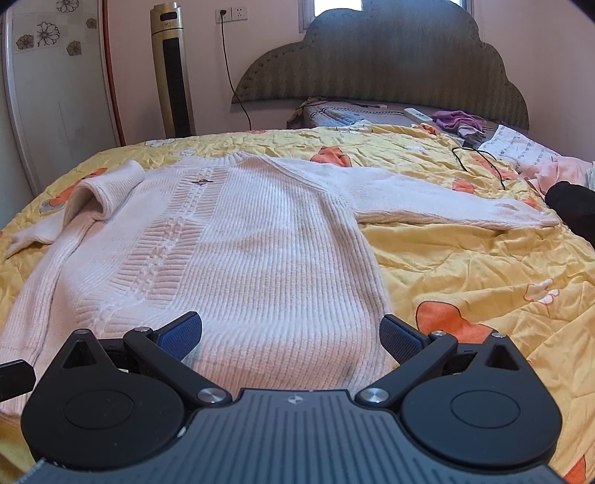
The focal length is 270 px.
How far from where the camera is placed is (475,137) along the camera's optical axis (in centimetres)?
86.0

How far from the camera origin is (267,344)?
17.8cm

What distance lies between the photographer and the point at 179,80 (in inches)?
33.99

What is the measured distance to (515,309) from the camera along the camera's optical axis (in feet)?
0.687

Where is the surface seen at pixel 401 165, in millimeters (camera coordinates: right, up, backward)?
(213, 165, -501)

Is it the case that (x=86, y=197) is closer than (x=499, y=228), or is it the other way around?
(x=499, y=228)

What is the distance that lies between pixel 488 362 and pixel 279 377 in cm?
13.0

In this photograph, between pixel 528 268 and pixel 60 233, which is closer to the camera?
pixel 528 268

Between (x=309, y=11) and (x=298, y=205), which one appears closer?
(x=298, y=205)

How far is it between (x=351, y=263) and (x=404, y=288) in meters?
0.057

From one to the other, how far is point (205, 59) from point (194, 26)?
8.53 inches

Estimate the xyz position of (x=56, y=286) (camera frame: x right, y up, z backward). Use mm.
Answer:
(-272, -42, -230)

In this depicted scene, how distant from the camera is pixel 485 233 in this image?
0.307 meters

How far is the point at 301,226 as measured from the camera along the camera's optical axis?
0.325 metres

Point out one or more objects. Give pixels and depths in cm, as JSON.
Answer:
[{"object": "grey scalloped headboard", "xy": [379, 63], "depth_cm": 121.2}, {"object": "tower fan", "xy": [173, 71], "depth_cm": 83.0}]

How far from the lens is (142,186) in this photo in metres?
0.441

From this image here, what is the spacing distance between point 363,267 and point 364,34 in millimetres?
1472

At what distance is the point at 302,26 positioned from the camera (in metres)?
1.114
